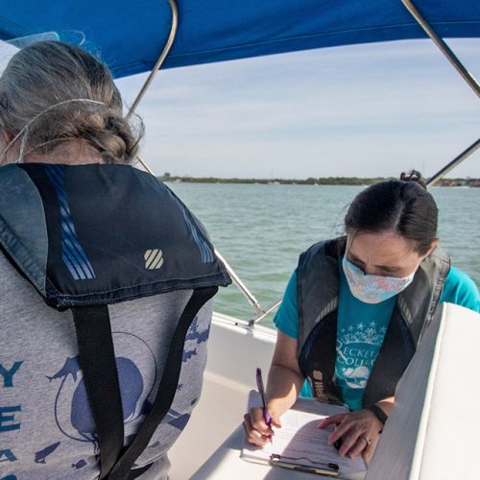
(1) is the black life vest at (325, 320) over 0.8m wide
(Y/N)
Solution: N.
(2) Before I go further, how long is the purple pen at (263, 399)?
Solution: ~0.14m.
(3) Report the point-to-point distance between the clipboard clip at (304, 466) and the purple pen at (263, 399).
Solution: ~0.17m.
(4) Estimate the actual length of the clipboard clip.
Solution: ~0.12m.
